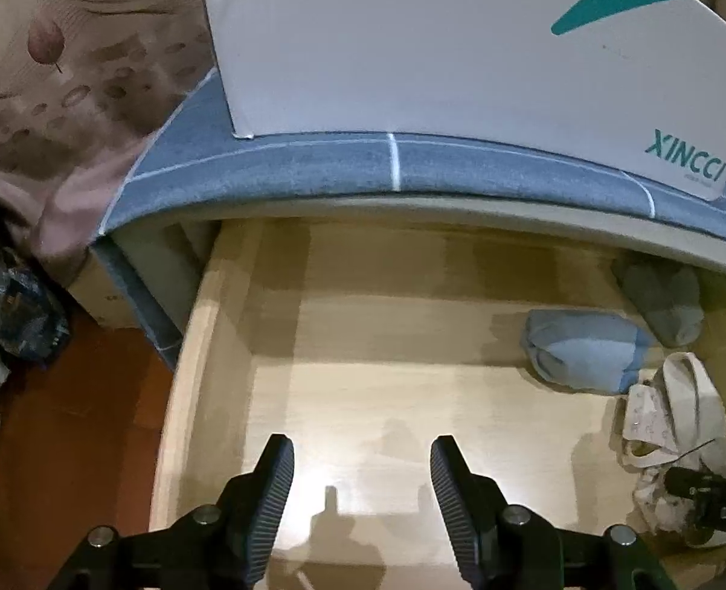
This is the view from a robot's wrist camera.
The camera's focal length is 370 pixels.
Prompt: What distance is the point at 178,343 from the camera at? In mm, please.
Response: 236 mm

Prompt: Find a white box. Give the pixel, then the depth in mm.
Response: 457,36, 120 mm

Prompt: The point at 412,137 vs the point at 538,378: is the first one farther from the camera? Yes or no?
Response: No

